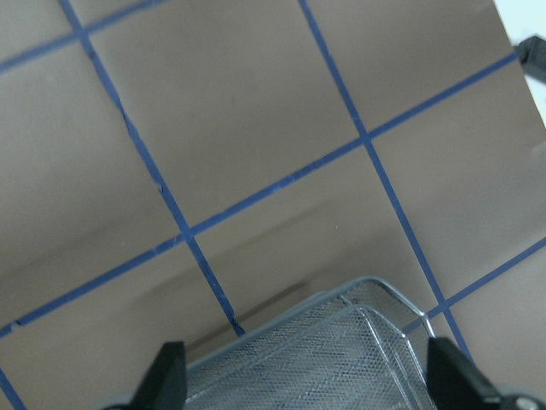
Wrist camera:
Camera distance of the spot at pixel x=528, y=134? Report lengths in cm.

Approx. 52.4 centimetres

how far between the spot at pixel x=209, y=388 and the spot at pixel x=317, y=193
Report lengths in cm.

Approx. 25.2 centimetres

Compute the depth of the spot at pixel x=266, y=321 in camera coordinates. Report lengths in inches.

Approx. 18.4 inches

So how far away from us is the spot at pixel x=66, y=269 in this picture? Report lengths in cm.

Approx. 42.7 centimetres

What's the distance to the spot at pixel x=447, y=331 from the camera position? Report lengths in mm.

Approx. 510 millimetres

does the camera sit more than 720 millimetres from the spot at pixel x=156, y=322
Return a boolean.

False

